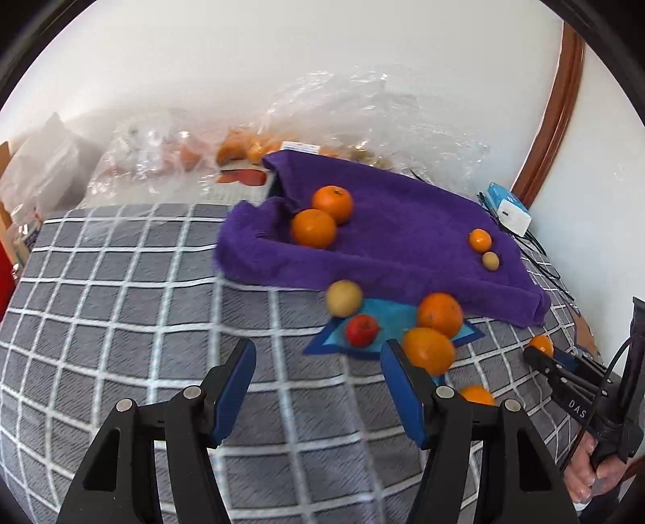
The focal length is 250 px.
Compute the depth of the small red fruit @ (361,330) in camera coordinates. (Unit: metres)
0.162 m.
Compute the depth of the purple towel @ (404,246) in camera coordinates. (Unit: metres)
0.256 m.
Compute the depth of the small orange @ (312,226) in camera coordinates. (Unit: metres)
0.205 m.
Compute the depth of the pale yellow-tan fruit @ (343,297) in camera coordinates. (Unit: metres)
0.172 m.
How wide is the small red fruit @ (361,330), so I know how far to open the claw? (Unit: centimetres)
2.4 cm.
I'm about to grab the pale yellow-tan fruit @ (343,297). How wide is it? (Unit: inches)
1.0 in.
